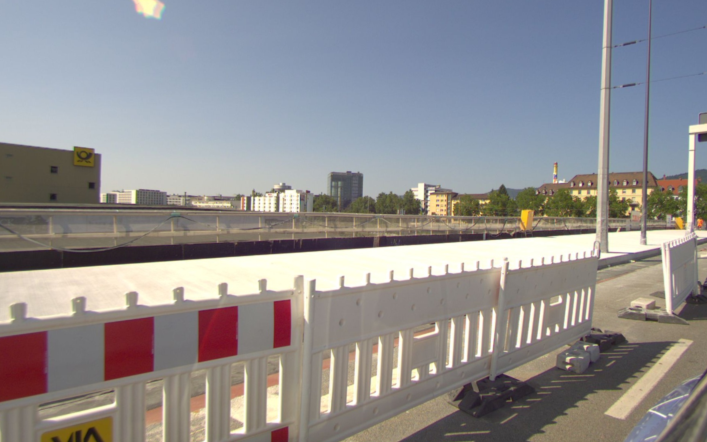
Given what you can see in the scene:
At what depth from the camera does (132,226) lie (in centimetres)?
905

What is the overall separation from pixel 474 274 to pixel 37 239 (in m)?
9.10

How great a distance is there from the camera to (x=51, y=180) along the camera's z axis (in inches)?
2878

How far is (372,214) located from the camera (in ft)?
47.4

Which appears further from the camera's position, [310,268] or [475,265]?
[475,265]

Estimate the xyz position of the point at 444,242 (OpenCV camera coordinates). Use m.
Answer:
(3.62, 0.82, 16.21)

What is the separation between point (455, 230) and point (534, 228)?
7461 mm

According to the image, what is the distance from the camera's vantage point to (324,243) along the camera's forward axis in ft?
42.6

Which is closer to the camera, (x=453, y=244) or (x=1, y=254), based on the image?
(x=1, y=254)

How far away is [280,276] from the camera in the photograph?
772 cm

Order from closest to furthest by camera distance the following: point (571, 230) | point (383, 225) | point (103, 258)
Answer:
1. point (103, 258)
2. point (383, 225)
3. point (571, 230)

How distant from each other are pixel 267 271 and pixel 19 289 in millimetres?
3983

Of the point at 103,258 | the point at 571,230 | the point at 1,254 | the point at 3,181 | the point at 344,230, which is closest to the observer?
the point at 1,254

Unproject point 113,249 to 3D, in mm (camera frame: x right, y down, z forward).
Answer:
(-5341, 616, 8800)

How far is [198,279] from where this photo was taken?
7.10 m

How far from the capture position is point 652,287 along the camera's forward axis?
8717mm

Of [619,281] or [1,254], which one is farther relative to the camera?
[619,281]

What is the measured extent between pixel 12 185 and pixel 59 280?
8366 cm

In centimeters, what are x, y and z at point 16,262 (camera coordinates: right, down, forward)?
(-660, 78, 768)

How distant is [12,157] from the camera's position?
226 ft

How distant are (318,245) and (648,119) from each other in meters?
17.5

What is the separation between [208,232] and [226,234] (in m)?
0.50

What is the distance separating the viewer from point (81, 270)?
7482mm
